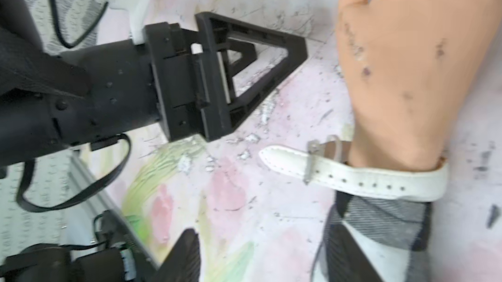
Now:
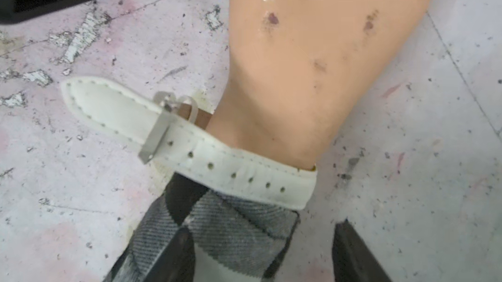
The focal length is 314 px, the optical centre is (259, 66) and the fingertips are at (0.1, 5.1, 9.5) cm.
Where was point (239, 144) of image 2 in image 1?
[364, 162]
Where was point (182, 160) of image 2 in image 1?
[327, 180]
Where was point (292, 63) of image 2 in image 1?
[387, 99]
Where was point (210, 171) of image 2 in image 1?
[345, 184]
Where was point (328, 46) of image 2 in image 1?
[410, 79]
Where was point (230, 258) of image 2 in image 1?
[377, 236]
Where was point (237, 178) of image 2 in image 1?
[364, 186]
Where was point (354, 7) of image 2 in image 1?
[425, 42]
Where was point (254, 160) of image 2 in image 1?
[373, 172]
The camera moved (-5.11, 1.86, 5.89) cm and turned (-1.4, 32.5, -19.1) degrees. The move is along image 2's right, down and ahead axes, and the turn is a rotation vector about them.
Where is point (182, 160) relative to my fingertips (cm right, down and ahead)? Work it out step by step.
Same point in image 1: (327, 180)
Lens distortion: small, but non-square pixels can throw off triangulation
Depth ≈ 9.6 cm
Right of the camera ≈ -2.4 cm
Down from the camera ≈ 2.7 cm
From the fingertips = (right, down, depth) − fingertips = (-2.4, 2.7, 9.6) − (0.1, 5.1, 9.5) = (-2.5, -2.4, 0.1) cm
Would the fingertips close on that exact spot? no
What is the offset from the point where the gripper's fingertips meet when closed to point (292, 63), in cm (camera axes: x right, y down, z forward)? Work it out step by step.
Same point in image 1: (387, 99)
Lens distortion: small
Without the rotation = (387, 99) rotated by (1.4, -32.5, 19.1) degrees = (189, 99)
Parallax in x = 189 − 292 = -103 px
Pixels from centre = 189 − 259 = -70 px
Depth = (focal length × move right − pixels from centre × move ahead) ÷ parallax = (314 × (-5.11) − (-70) × 5.89) ÷ (-103) = (-1604.54 − (-412.3)) ÷ (-103) = -1192.24 ÷ (-103) = 11.6 cm
Right of the camera = (x − centre x) × depth ÷ focal length = (292 − 259) × 11.6 ÷ 314 = 1.2 cm
Down from the camera = (y − centre y) × depth ÷ focal length = (63 − 66) × 11.6 ÷ 314 = -0.1 cm
From the fingertips = (right, down, depth) − fingertips = (1.2, -0.1, 11.6) − (0.1, 5.1, 9.5) = (1.1, -5.2, 2.1) cm
Would the fingertips close on that exact spot? no
